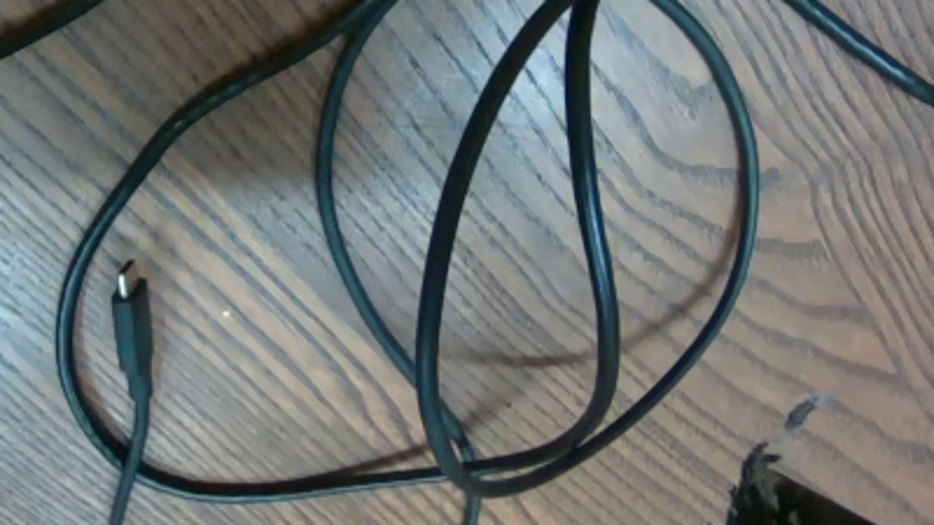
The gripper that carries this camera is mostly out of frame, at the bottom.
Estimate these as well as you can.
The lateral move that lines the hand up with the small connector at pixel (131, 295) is sixty-one millimetres to the left.
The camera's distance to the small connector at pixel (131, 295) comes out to two hundred one millimetres.
